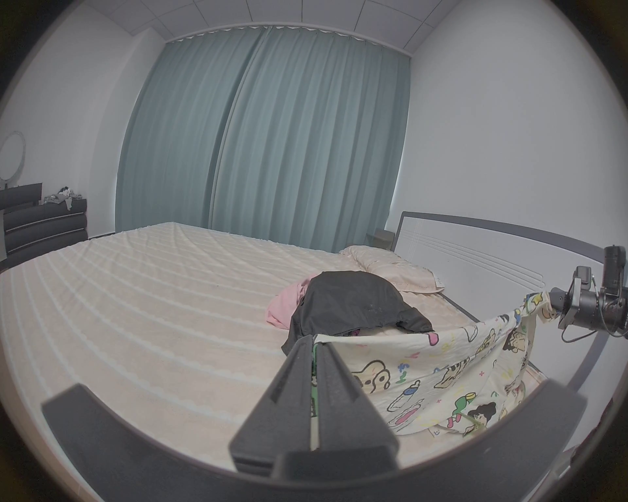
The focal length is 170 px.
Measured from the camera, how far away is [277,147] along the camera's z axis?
4.500ft

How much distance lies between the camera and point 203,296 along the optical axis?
43.8 centimetres

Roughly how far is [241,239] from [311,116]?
1272mm

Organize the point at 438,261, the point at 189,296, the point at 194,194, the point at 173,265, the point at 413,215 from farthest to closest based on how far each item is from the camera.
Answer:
the point at 194,194, the point at 413,215, the point at 438,261, the point at 173,265, the point at 189,296

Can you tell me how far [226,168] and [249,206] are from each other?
1.411 feet

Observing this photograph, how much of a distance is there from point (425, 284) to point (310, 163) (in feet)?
4.316

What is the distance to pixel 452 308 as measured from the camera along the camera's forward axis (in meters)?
0.655

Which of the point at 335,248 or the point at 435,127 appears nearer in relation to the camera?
the point at 435,127

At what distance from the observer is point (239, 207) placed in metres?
1.483

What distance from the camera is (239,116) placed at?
1266mm

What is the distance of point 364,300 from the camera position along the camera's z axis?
495mm

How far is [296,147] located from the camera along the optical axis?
4.537 feet

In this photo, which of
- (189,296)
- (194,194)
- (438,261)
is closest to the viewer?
(189,296)

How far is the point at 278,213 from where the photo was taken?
1517 millimetres

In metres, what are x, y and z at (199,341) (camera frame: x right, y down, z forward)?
(-0.237, 0.190, 0.288)

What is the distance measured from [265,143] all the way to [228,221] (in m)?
0.803

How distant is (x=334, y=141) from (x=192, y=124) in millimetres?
1437

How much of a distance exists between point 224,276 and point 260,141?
1.346 m

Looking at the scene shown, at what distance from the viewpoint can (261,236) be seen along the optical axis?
1.557m

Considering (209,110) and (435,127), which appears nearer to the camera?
(435,127)

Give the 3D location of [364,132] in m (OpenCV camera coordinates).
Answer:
(0.505, -1.146, 1.405)

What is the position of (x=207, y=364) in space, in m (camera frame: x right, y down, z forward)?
(-0.195, 0.210, 0.245)

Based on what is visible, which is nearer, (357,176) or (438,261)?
(438,261)
